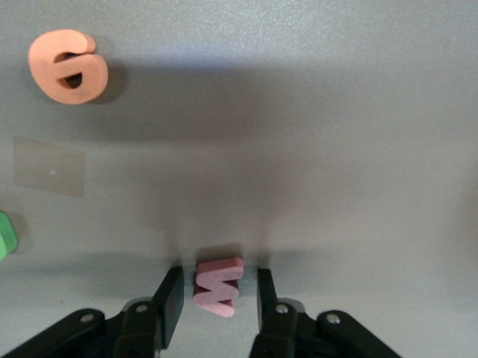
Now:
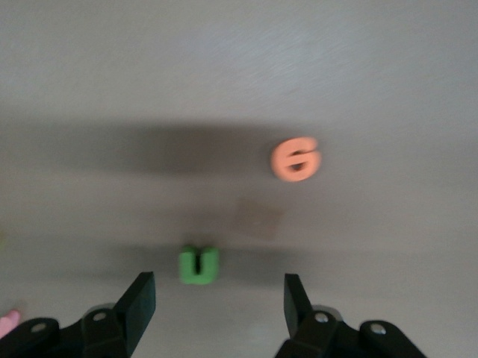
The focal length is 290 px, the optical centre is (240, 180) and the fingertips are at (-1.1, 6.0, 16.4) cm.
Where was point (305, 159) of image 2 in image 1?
[79, 66]
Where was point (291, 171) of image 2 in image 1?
[68, 88]
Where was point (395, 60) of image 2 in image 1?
out of view
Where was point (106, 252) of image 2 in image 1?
out of view
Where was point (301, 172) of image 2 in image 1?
[83, 89]
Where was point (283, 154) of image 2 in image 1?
[45, 58]
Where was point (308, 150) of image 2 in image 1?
[80, 52]
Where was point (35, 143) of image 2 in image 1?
out of view
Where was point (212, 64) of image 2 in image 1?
out of view
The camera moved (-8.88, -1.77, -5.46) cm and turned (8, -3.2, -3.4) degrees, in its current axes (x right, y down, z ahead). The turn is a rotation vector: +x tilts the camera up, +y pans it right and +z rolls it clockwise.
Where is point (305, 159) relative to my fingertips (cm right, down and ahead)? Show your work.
Same point in image 1: (79, 66)
Lens distortion: small
With the camera's turn undone = (79, 66) rotated by (-8, 3.2, 3.4) degrees = (111, 105)
Parallax in x = 111 - 305 = -194 px
Pixels from centre = 111 - 240 = -129 px
Depth = (focal length × move right - pixels from centre × move ahead) / parallax = (290 × (-8.88) - (-129) × (-5.46)) / (-194) = (-2575.2 - 704.34) / (-194) = -3279.54 / (-194) = 16.9 cm
Right of the camera = (x - centre x) × depth / focal length = (305 - 240) × 16.9 / 290 = 3.8 cm
Down from the camera = (y - centre y) × depth / focal length = (159 - 180) × 16.9 / 290 = -1.2 cm
Offset = (right, down, depth) - fingertips = (3.8, -1.2, 16.9) - (-1.1, 6.0, 16.4) = (4.9, -7.2, 0.5) cm
Between the fingers? no
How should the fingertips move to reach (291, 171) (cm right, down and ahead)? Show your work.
Same point in image 1: (68, 88)
Lens distortion: small
With the camera's turn undone = (68, 88) rotated by (-8, 3.2, 3.4) degrees = (99, 124)
Parallax in x = 99 - 291 = -192 px
Pixels from centre = 99 - 240 = -141 px
Depth = (focal length × move right - pixels from centre × move ahead) / parallax = (290 × (-8.88) - (-141) × (-5.46)) / (-192) = (-2575.2 - 769.86) / (-192) = -3345.06 / (-192) = 17.4 cm
Right of the camera = (x - centre x) × depth / focal length = (291 - 240) × 17.4 / 290 = 3.1 cm
Down from the camera = (y - centre y) × depth / focal length = (171 - 180) × 17.4 / 290 = -0.5 cm
Offset = (right, down, depth) - fingertips = (3.1, -0.5, 17.4) - (-1.1, 6.0, 16.4) = (4.2, -6.5, 1.0) cm
Between the fingers? no
